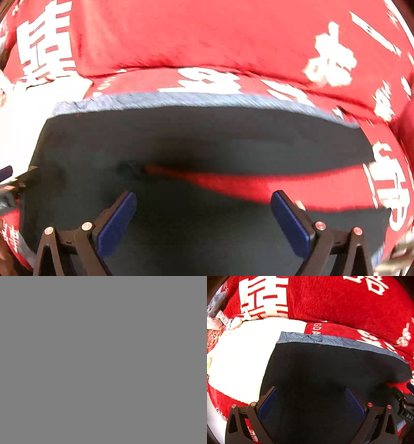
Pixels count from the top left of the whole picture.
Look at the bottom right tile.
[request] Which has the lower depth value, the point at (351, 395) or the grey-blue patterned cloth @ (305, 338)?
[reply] The point at (351, 395), it seems.
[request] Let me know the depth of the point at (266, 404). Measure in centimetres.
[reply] Around 7.2 cm.
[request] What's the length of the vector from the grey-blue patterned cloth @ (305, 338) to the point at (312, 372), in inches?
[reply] About 4.4 in.
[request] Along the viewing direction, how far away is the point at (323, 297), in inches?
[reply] The depth is 8.5 in.
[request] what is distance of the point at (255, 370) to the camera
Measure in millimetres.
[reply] Somewhere near 177 mm.
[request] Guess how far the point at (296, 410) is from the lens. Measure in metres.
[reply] Maybe 0.125 m.
